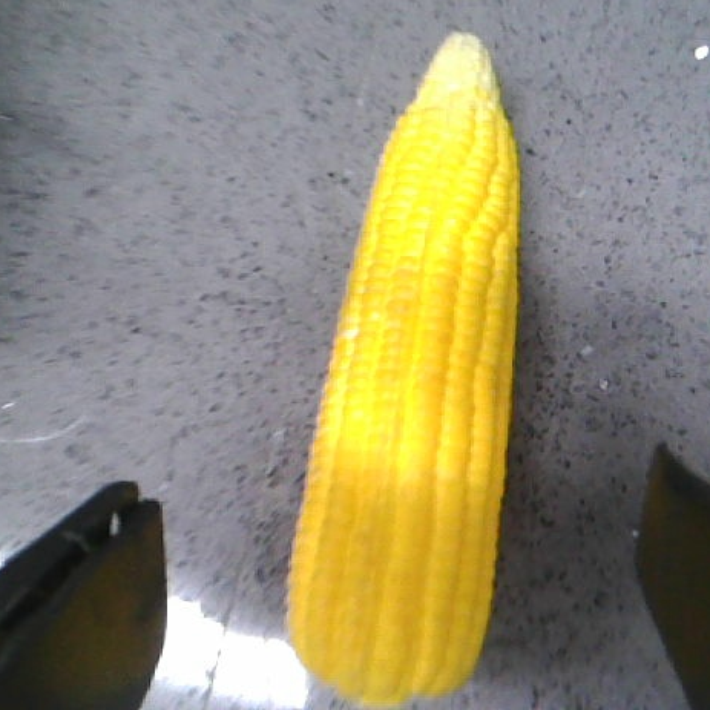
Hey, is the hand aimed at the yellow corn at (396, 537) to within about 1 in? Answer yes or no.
no

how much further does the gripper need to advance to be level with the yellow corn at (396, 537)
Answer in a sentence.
Along where the gripper points, the separation between its tips and the yellow corn at (396, 537) is 4.7 cm.

